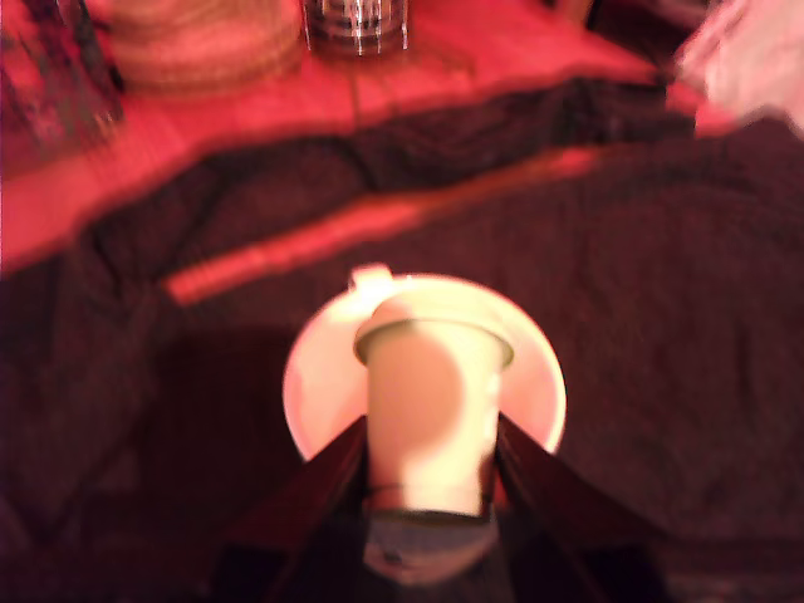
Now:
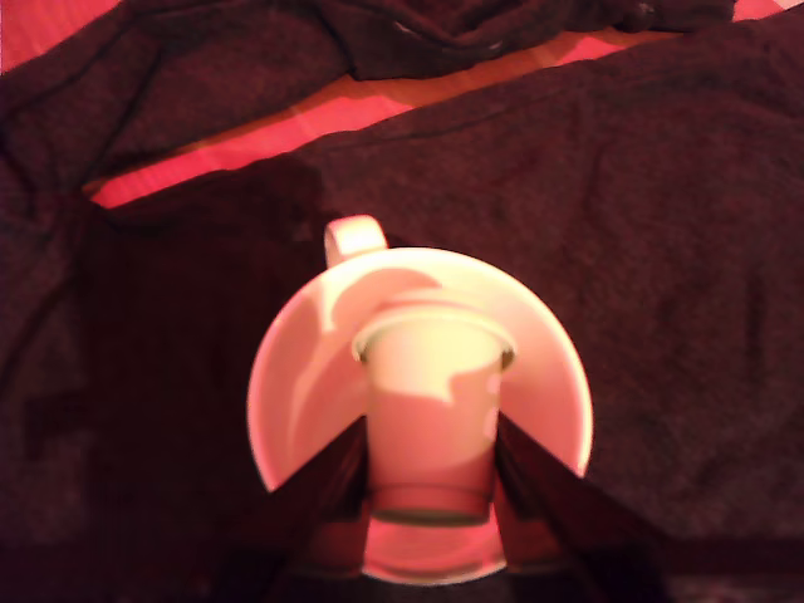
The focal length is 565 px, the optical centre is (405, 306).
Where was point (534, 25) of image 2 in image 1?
[520, 143]
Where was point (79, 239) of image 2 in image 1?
[153, 316]
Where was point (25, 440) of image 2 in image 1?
[97, 474]
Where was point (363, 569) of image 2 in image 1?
moved
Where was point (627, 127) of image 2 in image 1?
[608, 213]
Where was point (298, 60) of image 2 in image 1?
[330, 181]
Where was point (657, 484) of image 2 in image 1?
[665, 504]
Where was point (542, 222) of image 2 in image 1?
[538, 289]
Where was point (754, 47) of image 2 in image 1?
[715, 145]
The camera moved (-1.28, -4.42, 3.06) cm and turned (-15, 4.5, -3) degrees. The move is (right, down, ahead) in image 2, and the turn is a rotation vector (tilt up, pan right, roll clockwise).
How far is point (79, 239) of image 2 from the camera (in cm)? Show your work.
In image 1: (153, 316)
Lens distortion: small
With the camera's turn undone = (153, 316) rotated by (15, -4.5, 3) degrees = (92, 147)
Shift in y = 147 - 239 = -92 px
Pixels from centre = 147 - 306 = -159 px
Depth = (focal length · move down - pixels from centre · move ahead) / shift = (565 · (-4.42) - (-159) · 3.06) / (-92) = (-2497.3 - (-486.54)) / (-92) = -2010.76 / (-92) = 21.9 cm
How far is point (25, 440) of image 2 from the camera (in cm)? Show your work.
In image 1: (97, 474)
Lens distortion: small
With the camera's turn undone = (97, 474) rotated by (15, -4.5, 3) degrees = (46, 308)
Shift in y = 308 - 440 = -132 px
Pixels from centre = 308 - 306 = 2 px
Depth = (focal length · move down - pixels from centre · move ahead) / shift = (565 · (-4.42) - 2 · 3.06) / (-132) = (-2497.3 - 6.12) / (-132) = -2503.42 / (-132) = 19.0 cm
